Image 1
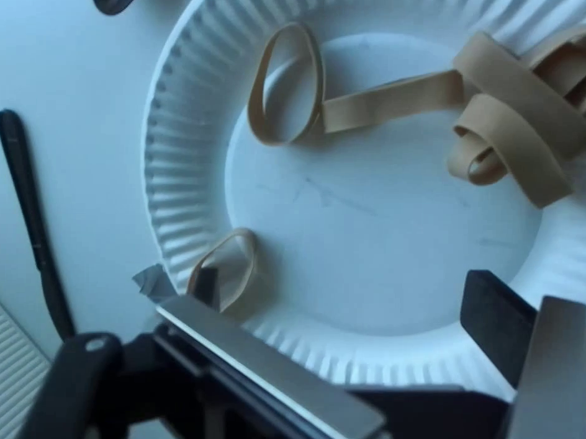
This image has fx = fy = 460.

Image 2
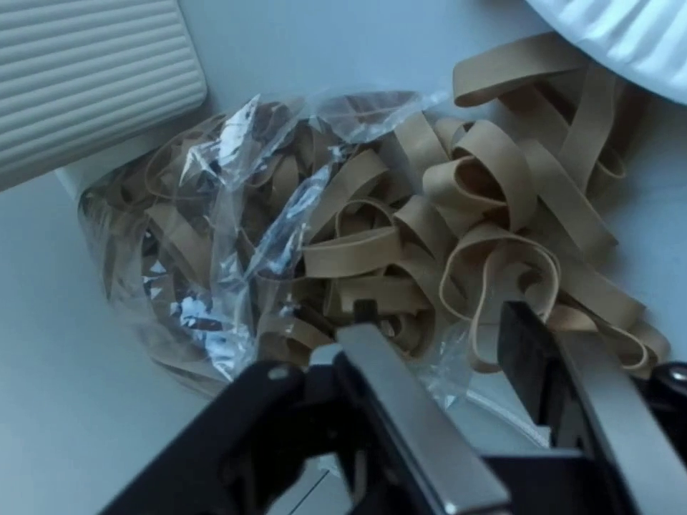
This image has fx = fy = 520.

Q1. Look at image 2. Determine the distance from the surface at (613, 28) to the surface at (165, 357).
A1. about 234mm

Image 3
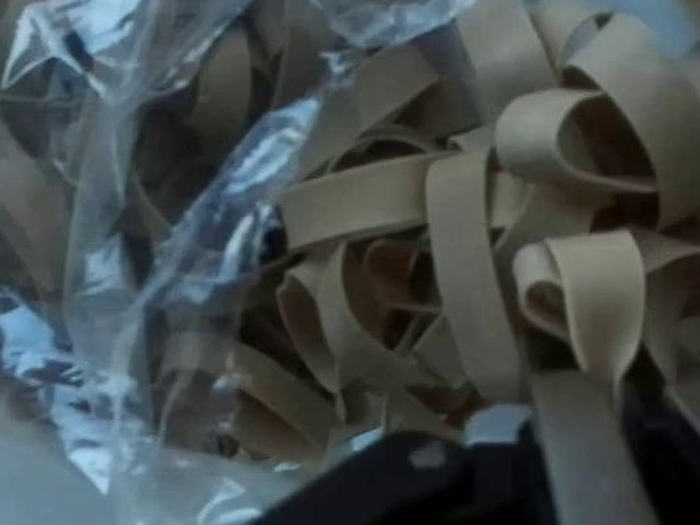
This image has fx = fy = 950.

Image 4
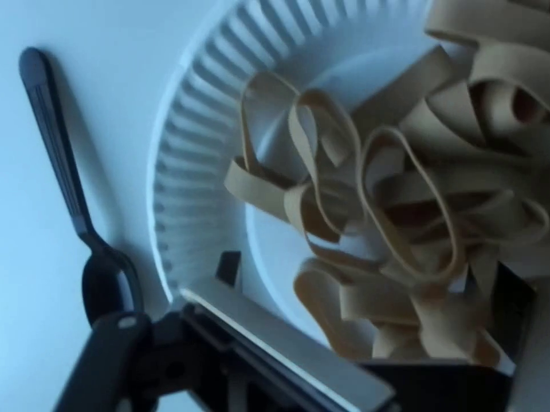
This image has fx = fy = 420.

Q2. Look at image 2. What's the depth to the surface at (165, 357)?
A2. about 264mm

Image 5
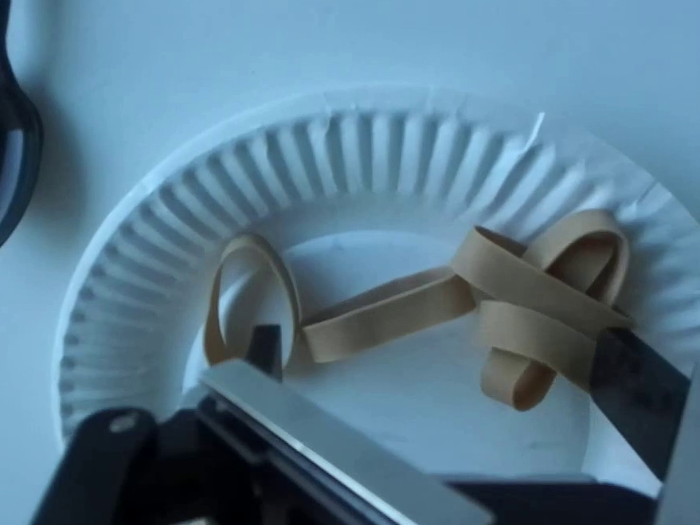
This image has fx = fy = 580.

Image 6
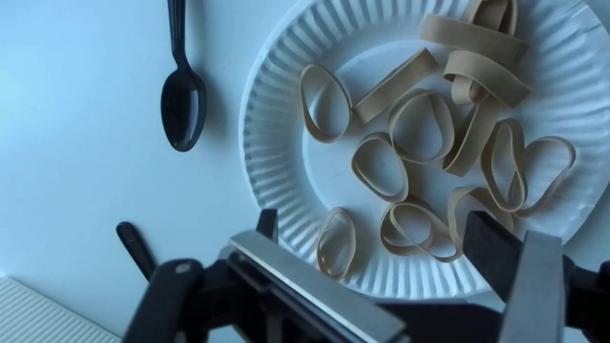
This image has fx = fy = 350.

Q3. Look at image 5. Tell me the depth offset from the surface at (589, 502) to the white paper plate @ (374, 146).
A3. about 77mm

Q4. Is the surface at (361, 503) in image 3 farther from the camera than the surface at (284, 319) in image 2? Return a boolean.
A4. false

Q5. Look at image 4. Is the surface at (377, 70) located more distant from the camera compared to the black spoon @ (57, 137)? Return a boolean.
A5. false

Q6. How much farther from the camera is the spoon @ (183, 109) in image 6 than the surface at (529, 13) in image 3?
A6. 68mm

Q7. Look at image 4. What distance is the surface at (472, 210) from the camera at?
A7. about 144mm

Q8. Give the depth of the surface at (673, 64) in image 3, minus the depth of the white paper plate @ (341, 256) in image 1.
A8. -62mm

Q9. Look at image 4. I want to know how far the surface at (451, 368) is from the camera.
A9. about 93mm

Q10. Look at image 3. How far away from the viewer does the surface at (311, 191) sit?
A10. about 210mm

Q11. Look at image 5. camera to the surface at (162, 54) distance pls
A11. about 176mm

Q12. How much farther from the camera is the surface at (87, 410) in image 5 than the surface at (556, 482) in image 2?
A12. 113mm

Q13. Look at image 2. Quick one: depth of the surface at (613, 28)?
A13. about 157mm

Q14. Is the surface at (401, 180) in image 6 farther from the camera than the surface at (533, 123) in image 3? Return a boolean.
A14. true

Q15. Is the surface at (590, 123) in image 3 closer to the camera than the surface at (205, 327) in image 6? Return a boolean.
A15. false

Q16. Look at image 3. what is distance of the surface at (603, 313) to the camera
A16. about 148mm

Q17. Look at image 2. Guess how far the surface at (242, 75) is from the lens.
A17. about 294mm

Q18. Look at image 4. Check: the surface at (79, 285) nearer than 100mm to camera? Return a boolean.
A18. false

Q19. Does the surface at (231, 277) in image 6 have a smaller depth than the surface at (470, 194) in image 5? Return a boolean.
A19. true

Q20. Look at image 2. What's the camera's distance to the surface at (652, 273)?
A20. about 200mm

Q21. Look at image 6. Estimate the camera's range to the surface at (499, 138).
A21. about 214mm

